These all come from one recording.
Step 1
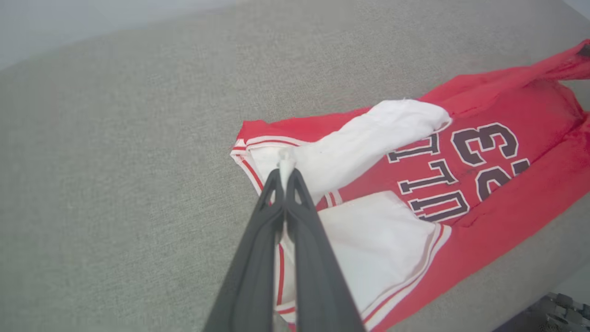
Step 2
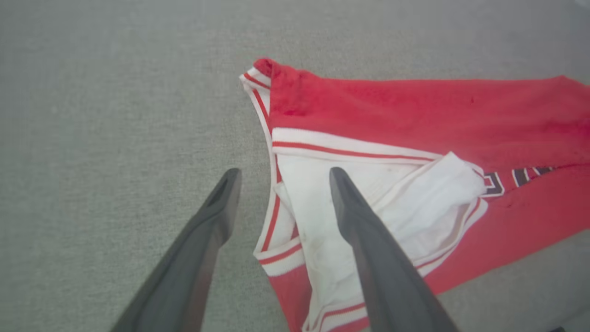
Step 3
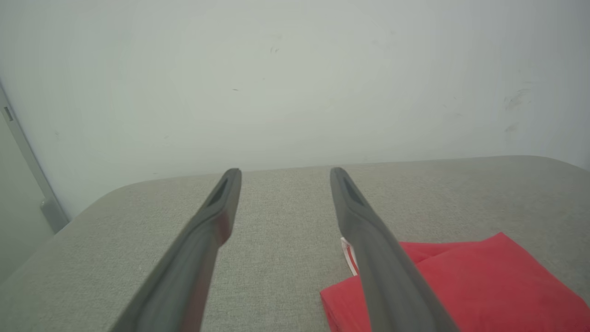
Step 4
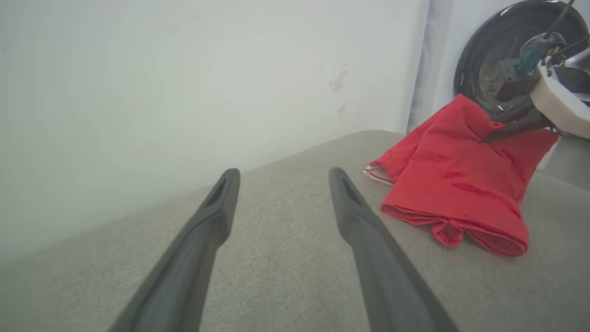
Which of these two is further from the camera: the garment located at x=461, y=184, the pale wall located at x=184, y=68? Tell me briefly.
Probably the pale wall.
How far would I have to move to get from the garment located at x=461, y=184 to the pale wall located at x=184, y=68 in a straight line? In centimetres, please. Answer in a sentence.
My estimate is 51.9 cm.
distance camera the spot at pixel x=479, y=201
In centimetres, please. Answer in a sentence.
The camera is 26.6 cm from the spot at pixel x=479, y=201.
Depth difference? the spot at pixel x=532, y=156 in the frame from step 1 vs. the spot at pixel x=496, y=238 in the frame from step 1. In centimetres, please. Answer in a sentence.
The spot at pixel x=532, y=156 in the frame from step 1 is 3.7 cm farther back.
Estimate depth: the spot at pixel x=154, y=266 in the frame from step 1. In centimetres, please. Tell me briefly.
Looks like 18.9 cm.
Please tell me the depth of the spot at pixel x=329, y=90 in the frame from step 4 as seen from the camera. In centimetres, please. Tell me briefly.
72.4 cm, roughly.
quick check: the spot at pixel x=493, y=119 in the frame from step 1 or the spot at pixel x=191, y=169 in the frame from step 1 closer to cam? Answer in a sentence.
That's the spot at pixel x=191, y=169 in the frame from step 1.
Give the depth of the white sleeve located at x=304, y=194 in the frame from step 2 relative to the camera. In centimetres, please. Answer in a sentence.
That's 16.1 cm.
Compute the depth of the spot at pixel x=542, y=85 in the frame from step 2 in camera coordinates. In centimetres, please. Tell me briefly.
Somewhere near 23.3 cm.
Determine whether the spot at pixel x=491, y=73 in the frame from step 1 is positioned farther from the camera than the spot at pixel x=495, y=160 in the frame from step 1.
Yep.
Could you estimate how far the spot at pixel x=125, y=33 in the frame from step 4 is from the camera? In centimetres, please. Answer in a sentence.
The depth is 38.2 cm.
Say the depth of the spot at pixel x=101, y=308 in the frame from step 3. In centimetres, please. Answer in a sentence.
It's about 22.4 cm away.
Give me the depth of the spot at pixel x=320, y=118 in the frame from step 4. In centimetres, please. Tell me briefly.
Close to 73.6 cm.
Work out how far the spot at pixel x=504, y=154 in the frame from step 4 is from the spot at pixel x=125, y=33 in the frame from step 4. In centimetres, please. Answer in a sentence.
That's roughly 63.3 cm.
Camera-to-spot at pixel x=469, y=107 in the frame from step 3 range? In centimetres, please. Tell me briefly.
66.4 cm or so.
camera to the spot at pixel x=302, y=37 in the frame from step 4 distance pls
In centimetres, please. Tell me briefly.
Estimated at 60.7 cm.
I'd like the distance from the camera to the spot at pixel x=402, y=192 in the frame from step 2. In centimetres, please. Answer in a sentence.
Its depth is about 15.8 cm.
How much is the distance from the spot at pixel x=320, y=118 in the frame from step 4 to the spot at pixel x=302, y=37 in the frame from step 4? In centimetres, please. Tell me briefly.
Approximately 24.2 cm.
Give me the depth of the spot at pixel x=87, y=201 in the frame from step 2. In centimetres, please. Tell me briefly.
15.5 cm from the camera.
